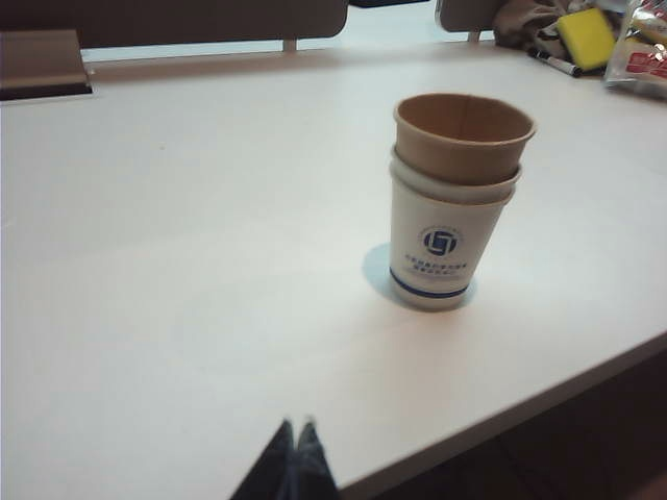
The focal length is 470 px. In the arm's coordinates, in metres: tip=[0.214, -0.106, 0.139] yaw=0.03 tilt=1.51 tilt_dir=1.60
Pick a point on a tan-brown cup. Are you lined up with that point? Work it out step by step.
Tan-brown cup: pixel (477, 153)
Spot straight below the gripper: below the picture
Error right in the picture ≈ 0.073 m
Error up in the picture ≈ 0.163 m
Picture right, in the arm's axes = (cos(yaw), sin(yaw)) = (cos(0.03), sin(0.03)) = (1.000, 0.030)
Picture up, in the arm's axes = (-sin(yaw), cos(yaw)) = (-0.030, 1.000)
Move = error right · picture right + error up · picture up = 0.073 · (1.000, 0.030) + 0.163 · (-0.030, 1.000) = (0.068, 0.165) m
New position = tip + move = (0.214, -0.106) + (0.068, 0.165) = (0.282, 0.059) m
Length of the move = √(0.068² + 0.165²) = 0.178 m
Lined up (within 0.02 m)? 0.178 ≥ 0.02, so no
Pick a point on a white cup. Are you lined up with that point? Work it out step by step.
White cup: pixel (443, 221)
Spot straight below the gripper: below the picture
Error right in the picture ≈ 0.063 m
Error up in the picture ≈ 0.170 m
Picture right, in the arm's axes = (cos(yaw), sin(yaw)) = (cos(0.03), sin(0.03)) = (1.000, 0.030)
Picture up, in the arm's axes = (-sin(yaw), cos(yaw)) = (-0.030, 1.000)
Move = error right · picture right + error up · picture up = 0.063 · (1.000, 0.030) + 0.170 · (-0.030, 1.000) = (0.058, 0.172) m
New position = tip + move = (0.214, -0.106) + (0.058, 0.172) = (0.272, 0.066) m
Length of the move = √(0.058² + 0.172²) = 0.182 m
Lined up (within 0.02 m)? 0.182 ≥ 0.02, so no
